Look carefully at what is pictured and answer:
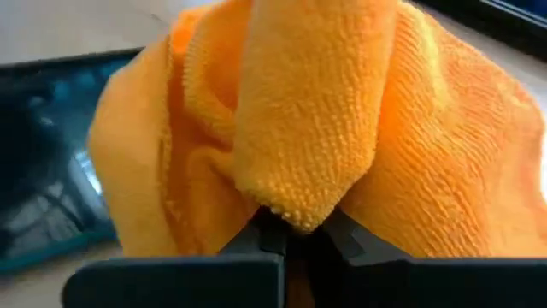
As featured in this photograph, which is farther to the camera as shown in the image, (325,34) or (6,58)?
(6,58)

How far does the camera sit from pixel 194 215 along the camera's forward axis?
9.3 centimetres

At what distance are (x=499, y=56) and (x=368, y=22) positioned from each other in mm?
215

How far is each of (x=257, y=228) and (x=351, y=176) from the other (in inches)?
1.15

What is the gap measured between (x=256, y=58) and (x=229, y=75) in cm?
1.7

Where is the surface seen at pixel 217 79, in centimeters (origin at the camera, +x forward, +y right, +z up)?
(9.4, -1.9, 2.5)

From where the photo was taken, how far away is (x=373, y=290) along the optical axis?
0.043 metres

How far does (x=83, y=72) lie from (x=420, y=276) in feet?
0.580

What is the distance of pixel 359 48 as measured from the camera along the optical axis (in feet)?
0.241

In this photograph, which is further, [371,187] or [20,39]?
[20,39]

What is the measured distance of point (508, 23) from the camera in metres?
0.233

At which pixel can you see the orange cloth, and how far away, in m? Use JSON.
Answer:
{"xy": [316, 128], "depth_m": 0.075}

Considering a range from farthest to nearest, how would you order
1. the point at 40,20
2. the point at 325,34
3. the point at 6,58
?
1. the point at 40,20
2. the point at 6,58
3. the point at 325,34

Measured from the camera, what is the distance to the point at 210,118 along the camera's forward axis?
9.0 centimetres

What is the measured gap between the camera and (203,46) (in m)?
0.094

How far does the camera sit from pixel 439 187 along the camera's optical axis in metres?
0.081

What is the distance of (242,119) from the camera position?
0.081 meters

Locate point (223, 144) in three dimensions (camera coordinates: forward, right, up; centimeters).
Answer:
(9.1, -1.7, 0.3)
